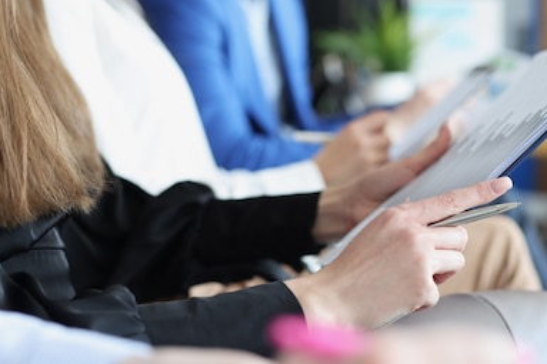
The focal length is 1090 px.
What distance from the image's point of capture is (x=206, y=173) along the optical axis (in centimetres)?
161

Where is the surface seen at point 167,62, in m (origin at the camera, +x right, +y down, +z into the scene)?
(-0.16, -0.18, 1.60)

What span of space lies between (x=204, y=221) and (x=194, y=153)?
25 centimetres

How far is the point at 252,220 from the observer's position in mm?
1338

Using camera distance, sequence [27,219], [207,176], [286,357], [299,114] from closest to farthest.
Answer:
[286,357] < [27,219] < [207,176] < [299,114]

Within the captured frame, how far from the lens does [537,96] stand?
99 cm

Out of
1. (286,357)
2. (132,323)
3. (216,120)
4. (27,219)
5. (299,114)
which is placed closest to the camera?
(286,357)

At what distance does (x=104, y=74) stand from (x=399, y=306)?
709 mm

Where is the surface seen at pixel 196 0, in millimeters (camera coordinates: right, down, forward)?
(-162, -382, 2290)

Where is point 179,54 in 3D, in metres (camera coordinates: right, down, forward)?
(-0.19, -0.26, 2.20)

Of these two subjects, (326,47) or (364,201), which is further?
(326,47)

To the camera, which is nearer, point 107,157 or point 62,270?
point 62,270

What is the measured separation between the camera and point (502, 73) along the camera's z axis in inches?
98.3

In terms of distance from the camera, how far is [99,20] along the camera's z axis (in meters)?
1.49

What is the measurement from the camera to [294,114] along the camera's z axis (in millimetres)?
2771

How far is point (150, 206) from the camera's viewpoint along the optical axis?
4.36 feet

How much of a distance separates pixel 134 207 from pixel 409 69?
183 cm

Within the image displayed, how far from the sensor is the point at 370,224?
0.95m

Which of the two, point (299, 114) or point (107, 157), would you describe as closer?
point (107, 157)

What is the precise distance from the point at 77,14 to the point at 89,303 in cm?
64

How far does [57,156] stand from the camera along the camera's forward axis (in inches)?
41.1

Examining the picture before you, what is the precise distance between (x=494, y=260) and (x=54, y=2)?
0.64m

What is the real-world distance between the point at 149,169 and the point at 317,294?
561 mm
